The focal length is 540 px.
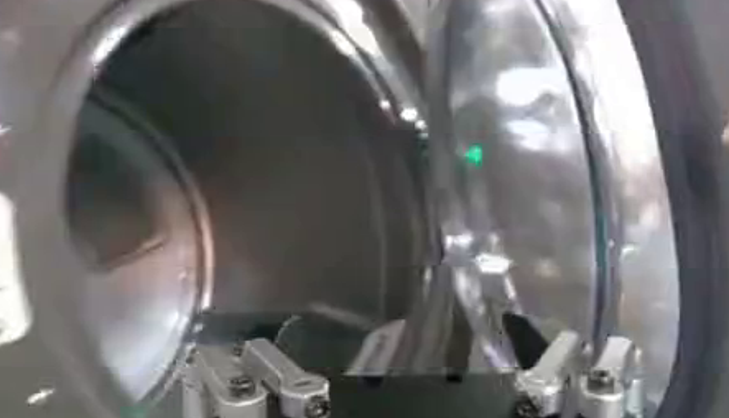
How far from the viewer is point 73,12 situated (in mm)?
351

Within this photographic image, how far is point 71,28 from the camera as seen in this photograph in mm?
350

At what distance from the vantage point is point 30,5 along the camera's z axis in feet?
1.075

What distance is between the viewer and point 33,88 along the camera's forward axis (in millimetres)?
329

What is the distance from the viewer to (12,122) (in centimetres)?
31.8
